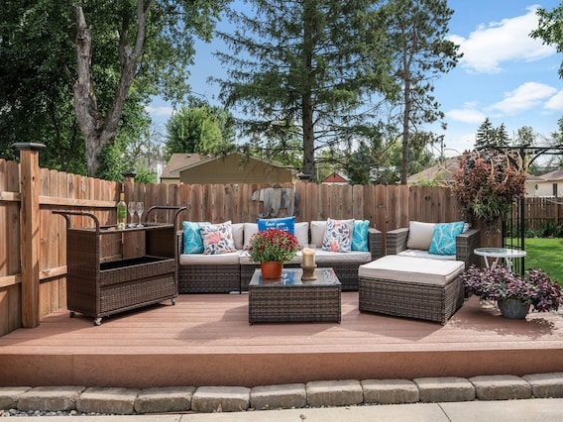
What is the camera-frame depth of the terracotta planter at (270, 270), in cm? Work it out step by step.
Opposite edges: (260, 269), (282, 269)
Actual span parallel to the image plane ≈ 20.8 cm
Apparent span = 282 - 260 = 22 px
Focal length ≈ 420 px
Distance from the camera = focal length * actual span / apparent span = 420 * 20.8 / 22 = 397.1 cm
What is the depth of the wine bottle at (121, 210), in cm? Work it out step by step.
Opposite edges: (122, 191), (121, 229)
Actual span parallel to the image plane ≈ 38.0 cm
Apparent span = sqrt((122 - 121)^2 + (229 - 191)^2) = 38 px
Distance from the camera = focal length * actual span / apparent span = 420 * 38.0 / 38 = 420.0 cm
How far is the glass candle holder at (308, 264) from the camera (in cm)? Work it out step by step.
Opposite edges: (308, 247), (308, 281)
Actual span parallel to the image plane ≈ 31.7 cm
Apparent span = 281 - 247 = 34 px
Distance from the camera = focal length * actual span / apparent span = 420 * 31.7 / 34 = 391.6 cm
